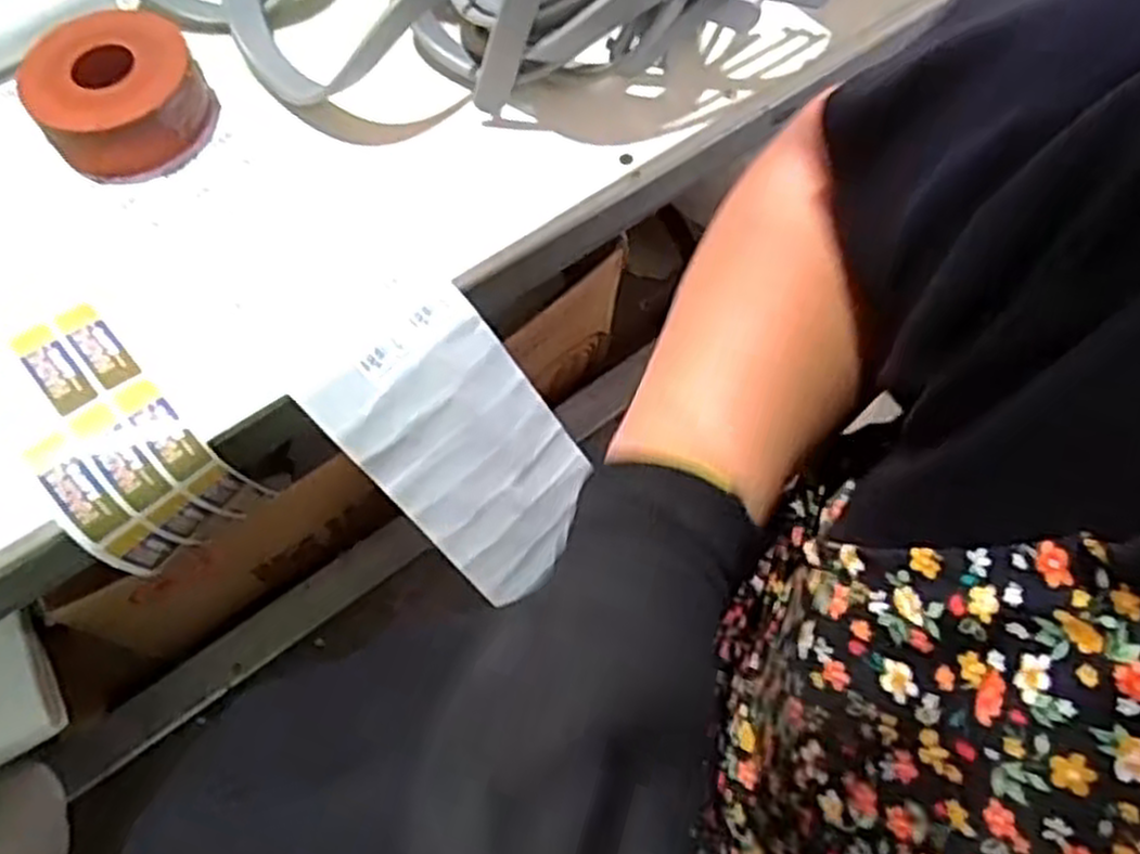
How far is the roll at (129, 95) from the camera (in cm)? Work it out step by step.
Opposite edges: (18, 98), (216, 98)
Physical span ~ 12.5 cm
Span in pixels = 216 - 18 = 198 px
Focal length ~ 860 px
Depth = focal length * physical span / span in pixels = 860 * 12.5 / 198 = 54.3 cm
